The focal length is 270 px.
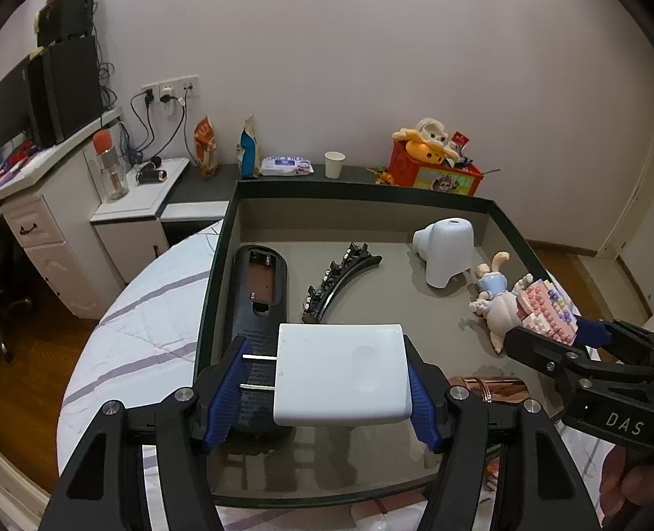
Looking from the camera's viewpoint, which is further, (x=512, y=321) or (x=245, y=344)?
(x=512, y=321)

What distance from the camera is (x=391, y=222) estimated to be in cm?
26.2

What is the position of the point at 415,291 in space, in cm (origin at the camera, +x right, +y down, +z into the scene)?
(7.8, 2.3, 22.8)

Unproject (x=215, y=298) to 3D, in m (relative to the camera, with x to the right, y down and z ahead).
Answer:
(-0.066, 0.019, 0.149)

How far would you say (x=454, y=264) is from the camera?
8.52 inches

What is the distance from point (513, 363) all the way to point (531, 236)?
186.4 centimetres

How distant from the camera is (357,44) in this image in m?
0.704

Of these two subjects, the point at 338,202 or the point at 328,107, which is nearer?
the point at 338,202

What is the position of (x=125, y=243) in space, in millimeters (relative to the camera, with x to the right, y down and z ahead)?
(-713, -83, 752)

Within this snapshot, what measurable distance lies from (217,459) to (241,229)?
19.2cm

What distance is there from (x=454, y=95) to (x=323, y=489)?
122.6 centimetres

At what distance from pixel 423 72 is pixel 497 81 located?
373mm

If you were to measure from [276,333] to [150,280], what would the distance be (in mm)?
134

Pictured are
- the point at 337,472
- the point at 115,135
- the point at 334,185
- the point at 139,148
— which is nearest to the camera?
the point at 337,472

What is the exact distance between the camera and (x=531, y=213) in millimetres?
1336

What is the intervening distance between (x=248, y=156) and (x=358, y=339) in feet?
2.934

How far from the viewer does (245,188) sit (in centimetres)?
22.2

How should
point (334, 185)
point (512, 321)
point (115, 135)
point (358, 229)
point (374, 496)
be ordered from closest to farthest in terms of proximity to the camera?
1. point (374, 496)
2. point (512, 321)
3. point (334, 185)
4. point (358, 229)
5. point (115, 135)

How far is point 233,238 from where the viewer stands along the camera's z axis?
204mm

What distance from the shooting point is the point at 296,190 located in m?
0.231

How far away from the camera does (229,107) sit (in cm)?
82.8

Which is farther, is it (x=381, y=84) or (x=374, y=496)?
(x=381, y=84)

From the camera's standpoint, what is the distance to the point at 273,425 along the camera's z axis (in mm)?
130
